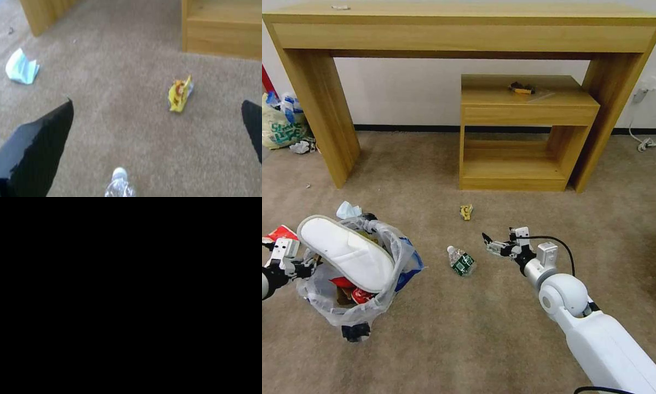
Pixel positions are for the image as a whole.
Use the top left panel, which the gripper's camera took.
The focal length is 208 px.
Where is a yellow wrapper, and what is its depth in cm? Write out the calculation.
Pixel: (179, 94)
Opposite edges: (170, 111), (185, 79)
Size in the image = sqrt((185 - 170)**2 + (111 - 79)**2) = 35 px
True size ~ 8.9 cm
Depth = focal length * true size / size in the image = 208 * 8.9 / 35 = 52.9 cm
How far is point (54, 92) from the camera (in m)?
0.678
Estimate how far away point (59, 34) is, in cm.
91.7
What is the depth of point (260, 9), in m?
0.602
